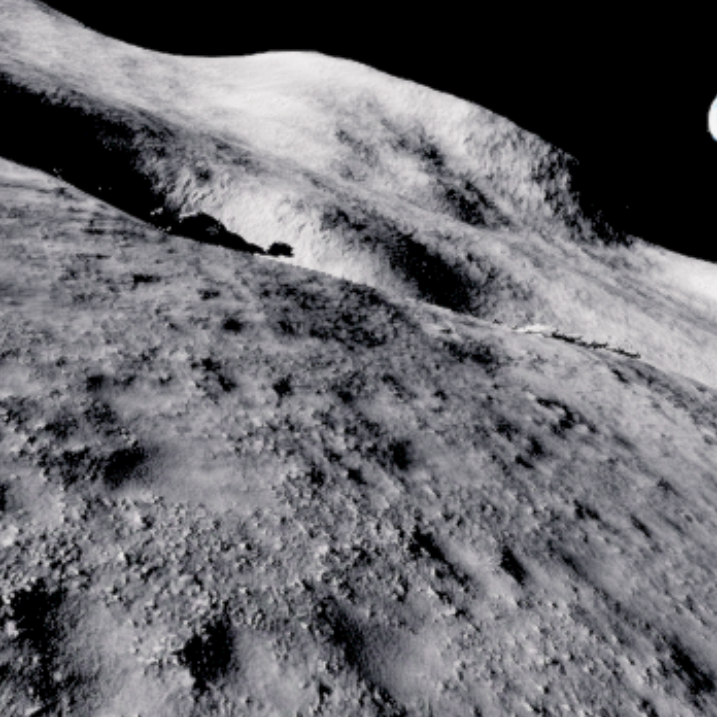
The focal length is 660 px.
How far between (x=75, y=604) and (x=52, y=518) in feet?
3.16

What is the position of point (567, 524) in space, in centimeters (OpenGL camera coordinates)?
(282, -230, -890)

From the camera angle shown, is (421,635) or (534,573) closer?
(421,635)

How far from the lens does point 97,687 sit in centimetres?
312

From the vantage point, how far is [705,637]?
7.26 metres

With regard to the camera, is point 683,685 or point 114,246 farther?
point 114,246

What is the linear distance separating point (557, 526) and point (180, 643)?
20.4ft

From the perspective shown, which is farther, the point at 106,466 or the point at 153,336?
the point at 153,336

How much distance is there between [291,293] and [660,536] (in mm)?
9435

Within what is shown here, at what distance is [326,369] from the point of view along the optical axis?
1116 centimetres

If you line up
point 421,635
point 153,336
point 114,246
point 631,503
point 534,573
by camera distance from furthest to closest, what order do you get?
point 114,246 → point 631,503 → point 153,336 → point 534,573 → point 421,635

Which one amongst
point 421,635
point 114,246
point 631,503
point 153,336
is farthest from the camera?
point 114,246

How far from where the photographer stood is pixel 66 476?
16.5 feet

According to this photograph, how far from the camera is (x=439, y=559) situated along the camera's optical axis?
6424 mm

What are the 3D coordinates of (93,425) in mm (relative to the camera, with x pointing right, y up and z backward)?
(-2521, -657, -6077)

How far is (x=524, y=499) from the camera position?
913 centimetres

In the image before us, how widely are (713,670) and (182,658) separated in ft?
18.7

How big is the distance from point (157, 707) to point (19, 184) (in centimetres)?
1522

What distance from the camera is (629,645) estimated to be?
20.8 ft

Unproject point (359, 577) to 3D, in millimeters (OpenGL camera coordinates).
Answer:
(5, -1914, -5470)

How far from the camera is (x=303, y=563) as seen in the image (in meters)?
5.29

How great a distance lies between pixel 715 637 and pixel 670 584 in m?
1.03

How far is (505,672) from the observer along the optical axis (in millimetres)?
5022
